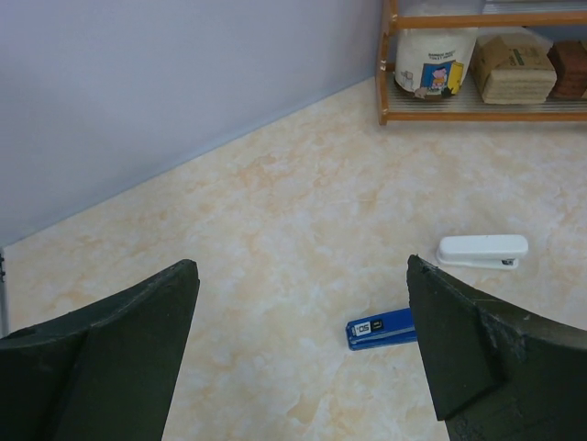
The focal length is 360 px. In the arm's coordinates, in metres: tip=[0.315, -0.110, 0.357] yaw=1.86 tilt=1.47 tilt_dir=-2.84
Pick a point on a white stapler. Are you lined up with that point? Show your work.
White stapler: at (500, 252)
Where the gripper would land if it went straight down: (333, 397)
Gap right in the image ≈ 0.220 m
Gap up in the image ≈ 0.158 m
Image right, in the arm's axes = (cos(yaw), sin(yaw)) = (cos(1.86), sin(1.86)) = (-0.285, 0.958)
Image up, in the arm's axes = (-sin(yaw), cos(yaw)) = (-0.958, -0.285)
Move = gap right * image right + gap up * image up = 0.220 * (-0.285, 0.958) + 0.158 * (-0.958, -0.285) = (-0.214, 0.166) m
Goal = tip + move = (0.315, -0.110) + (-0.214, 0.166) = (0.101, 0.056) m
Length of the move = sqrt((-0.214)^2 + 0.166^2) = 0.271 m
Lined up (within 0.02 m)? 0.271 >= 0.02, so no
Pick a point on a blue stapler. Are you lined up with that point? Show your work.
Blue stapler: at (390, 328)
Where the gripper would land if it went straight down: (333, 397)
Gap right in the image ≈ 0.071 m
Gap up in the image ≈ 0.067 m
Image right, in the arm's axes = (cos(yaw), sin(yaw)) = (cos(1.86), sin(1.86)) = (-0.285, 0.958)
Image up, in the arm's axes = (-sin(yaw), cos(yaw)) = (-0.958, -0.285)
Move = gap right * image right + gap up * image up = 0.071 * (-0.285, 0.958) + 0.067 * (-0.958, -0.285) = (-0.084, 0.049) m
Goal = tip + move = (0.315, -0.110) + (-0.084, 0.049) = (0.231, -0.061) m
Length of the move = sqrt((-0.084)^2 + 0.049^2) = 0.097 m
Lined up (within 0.02 m)? 0.097 >= 0.02, so no
